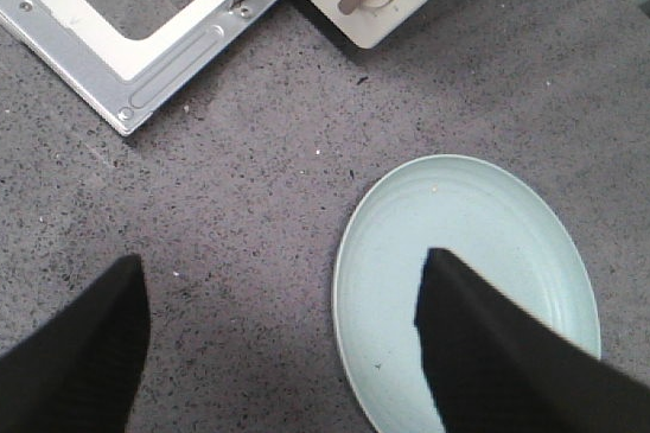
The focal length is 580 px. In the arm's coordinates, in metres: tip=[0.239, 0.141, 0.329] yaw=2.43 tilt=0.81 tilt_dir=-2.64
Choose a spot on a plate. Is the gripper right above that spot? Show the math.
Plate: at (458, 203)
Where the gripper would land: (147, 350)
Offset right in the image ≈ 0.211 m
Offset up in the image ≈ 0.096 m
Image right, in the arm's axes = (cos(yaw), sin(yaw)) = (cos(2.43), sin(2.43)) = (-0.757, 0.653)
Image up, in the arm's axes = (-sin(yaw), cos(yaw)) = (-0.653, -0.757)
Move = offset right × image right + offset up × image up = 0.211 × (-0.757, 0.653) + 0.096 × (-0.653, -0.757) = (-0.222, 0.065) m
Goal = tip + move = (0.239, 0.141) + (-0.222, 0.065) = (0.017, 0.206) m
Length of the move = √((-0.222)² + 0.065²) = 0.231 m
Lined up (within 0.02 m)? 0.231 ≥ 0.02, so no
